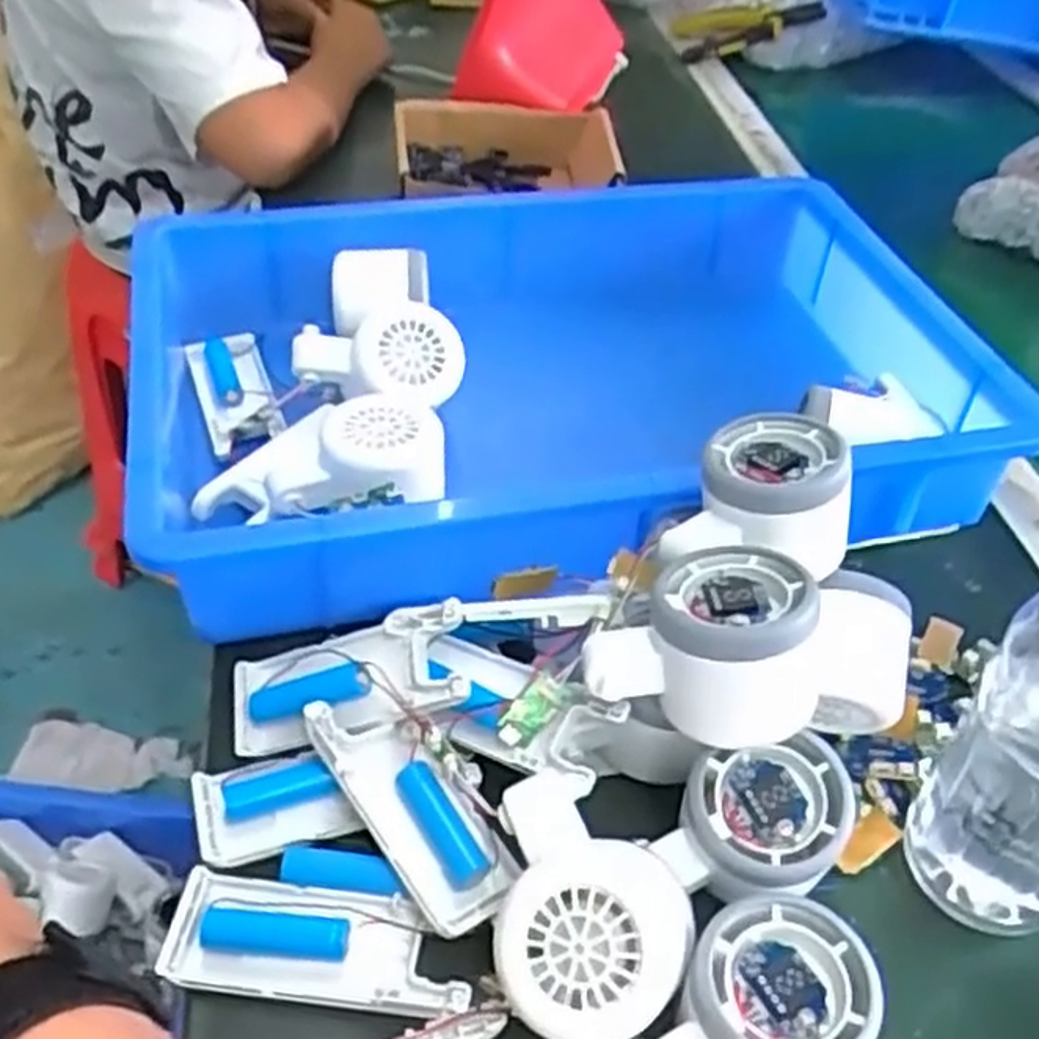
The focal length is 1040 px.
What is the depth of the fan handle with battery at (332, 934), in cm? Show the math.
Endpoints: (164, 939), (472, 989)
True size: about 10.9 cm
Size in the image = sqrt((472 - 164)^2 + (989 - 939)^2) = 312 px
Distance = focal length * true size / size in the image = 1040 * 10.9 / 312 = 36.3 cm
